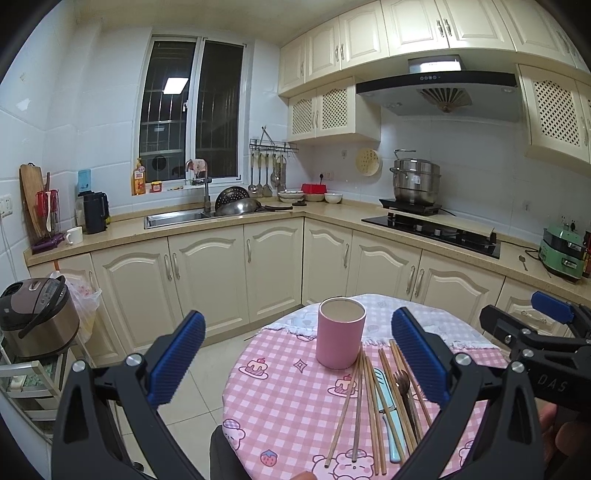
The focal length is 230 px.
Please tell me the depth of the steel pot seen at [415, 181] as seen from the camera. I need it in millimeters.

1050 mm

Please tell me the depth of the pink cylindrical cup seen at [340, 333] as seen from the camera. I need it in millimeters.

340 mm

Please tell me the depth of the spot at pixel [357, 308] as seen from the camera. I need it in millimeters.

391 mm

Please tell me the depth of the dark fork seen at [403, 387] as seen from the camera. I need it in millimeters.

300 mm

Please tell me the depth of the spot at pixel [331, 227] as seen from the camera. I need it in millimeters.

1318 mm

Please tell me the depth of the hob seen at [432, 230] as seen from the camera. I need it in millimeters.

949 mm

